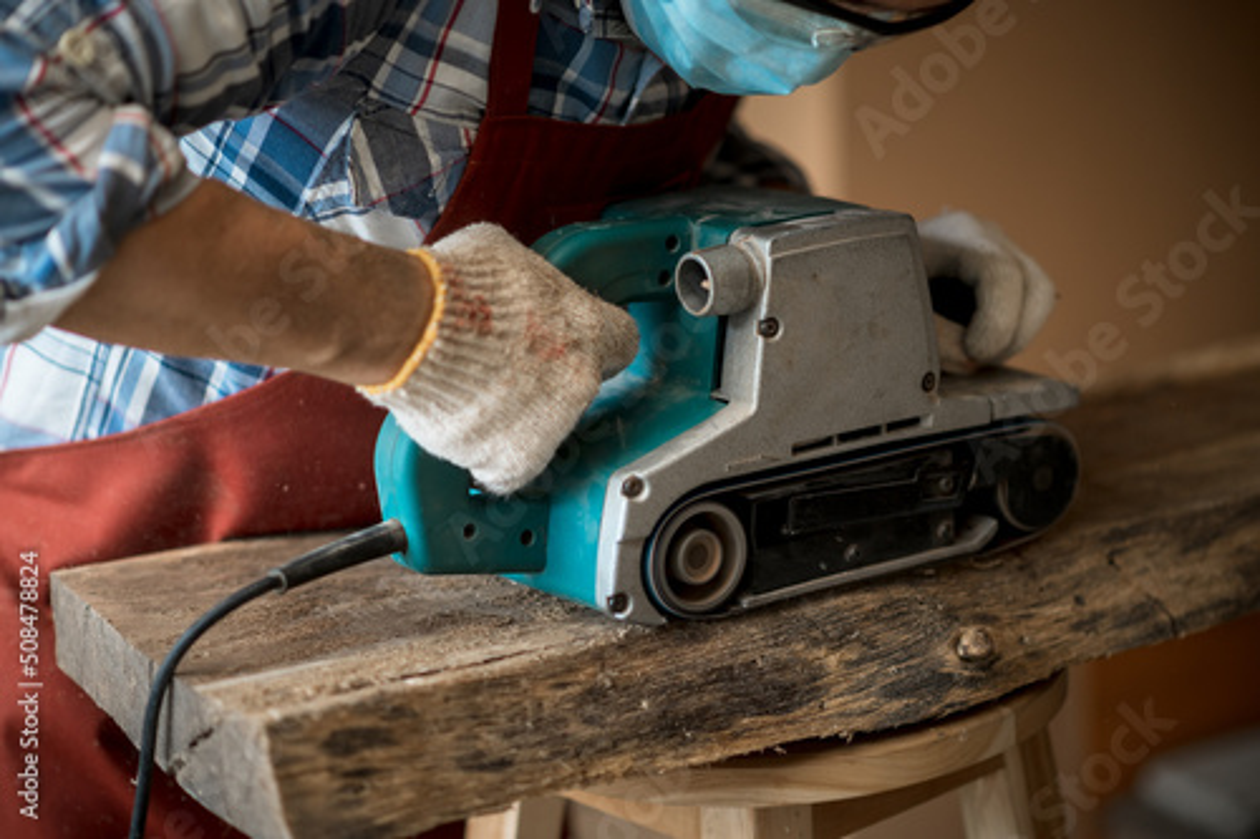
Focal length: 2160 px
- Need depth of the white work glove located at (505, 359) from the camera.
- 964 mm
- How long is the belt sander please?
- 330 mm
- In the real world, how wide is the white work glove located at (505, 359)?
- 100 mm
- depth from camera for the belt sander
- 1005 mm
- Width across the sander roller wheel located at (699, 558), please.
- 55 mm
- What's the spatial distance between the sander roller wheel located at (699, 558) and the belt sander located at (754, 422)?
- 70 mm
